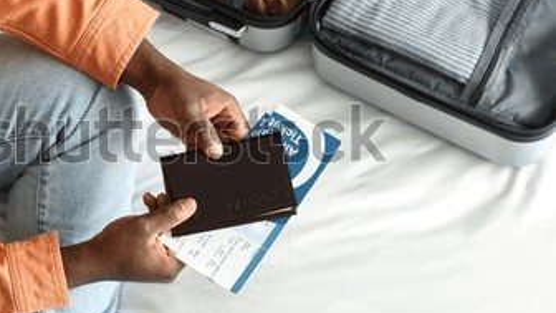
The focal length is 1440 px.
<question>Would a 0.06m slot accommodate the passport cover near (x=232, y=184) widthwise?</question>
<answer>No.</answer>
